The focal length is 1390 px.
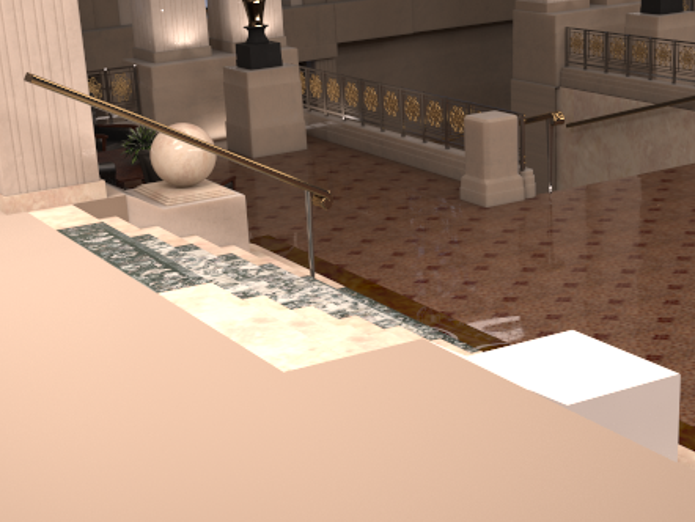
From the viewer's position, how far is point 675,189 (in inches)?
530

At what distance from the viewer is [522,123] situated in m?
13.3

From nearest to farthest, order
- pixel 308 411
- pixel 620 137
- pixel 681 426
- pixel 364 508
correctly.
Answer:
pixel 364 508 → pixel 308 411 → pixel 681 426 → pixel 620 137

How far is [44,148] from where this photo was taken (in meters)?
9.83

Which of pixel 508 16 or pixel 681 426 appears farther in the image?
pixel 508 16

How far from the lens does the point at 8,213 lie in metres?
9.77

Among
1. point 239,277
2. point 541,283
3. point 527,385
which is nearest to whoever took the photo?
point 527,385

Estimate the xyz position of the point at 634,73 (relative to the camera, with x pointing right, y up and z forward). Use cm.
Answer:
(371, 240, 1832)

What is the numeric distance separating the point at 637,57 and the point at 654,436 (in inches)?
487

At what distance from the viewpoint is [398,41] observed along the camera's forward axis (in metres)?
26.7

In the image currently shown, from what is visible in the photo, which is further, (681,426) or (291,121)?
(291,121)

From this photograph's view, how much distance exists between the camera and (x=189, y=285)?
786 centimetres

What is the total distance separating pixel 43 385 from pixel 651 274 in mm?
5860

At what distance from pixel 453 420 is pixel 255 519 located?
1.14 metres

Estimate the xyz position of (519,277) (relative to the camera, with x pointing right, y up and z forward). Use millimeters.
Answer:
(1357, -137, 10971)

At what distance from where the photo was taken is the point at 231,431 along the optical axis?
227 inches

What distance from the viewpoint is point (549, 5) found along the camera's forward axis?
64.1ft

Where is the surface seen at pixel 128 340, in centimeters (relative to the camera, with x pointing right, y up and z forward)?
(-111, -40, 698)

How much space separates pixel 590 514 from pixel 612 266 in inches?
254

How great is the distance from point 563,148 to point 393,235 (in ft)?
25.7

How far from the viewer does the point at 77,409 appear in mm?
6099

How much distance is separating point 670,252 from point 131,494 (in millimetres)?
7170

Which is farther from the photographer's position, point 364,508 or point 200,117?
point 200,117
